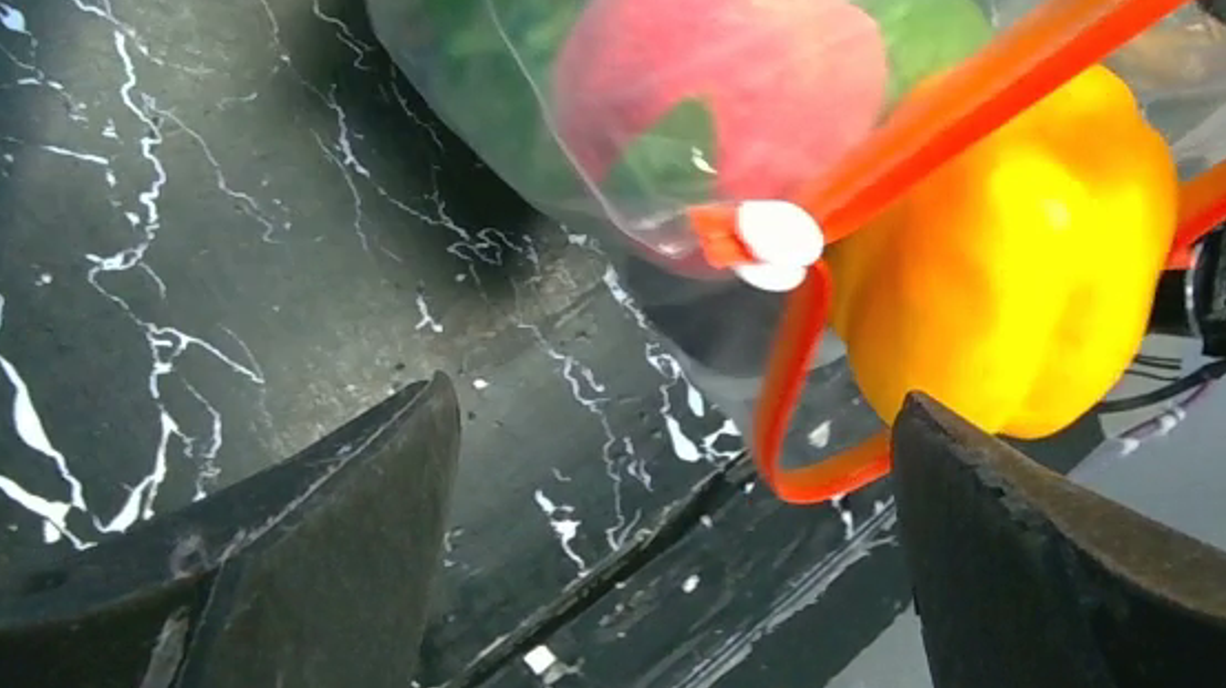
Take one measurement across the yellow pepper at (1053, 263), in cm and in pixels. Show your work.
True span ≈ 7.2 cm
Edge pixels: (864, 390), (1176, 181)
Span in the image = √((1176 - 864)² + (390 - 181)²) = 376 px
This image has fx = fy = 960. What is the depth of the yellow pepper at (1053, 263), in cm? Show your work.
Depth = focal length × true span / span in the image = 960 × 7.2 / 376 = 18.4 cm
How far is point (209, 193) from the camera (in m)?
0.327
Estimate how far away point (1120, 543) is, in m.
0.084
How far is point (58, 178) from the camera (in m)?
0.305
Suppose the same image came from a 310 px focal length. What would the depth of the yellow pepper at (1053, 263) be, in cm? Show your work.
Depth = focal length × true span / span in the image = 310 × 7.2 / 376 = 5.9 cm
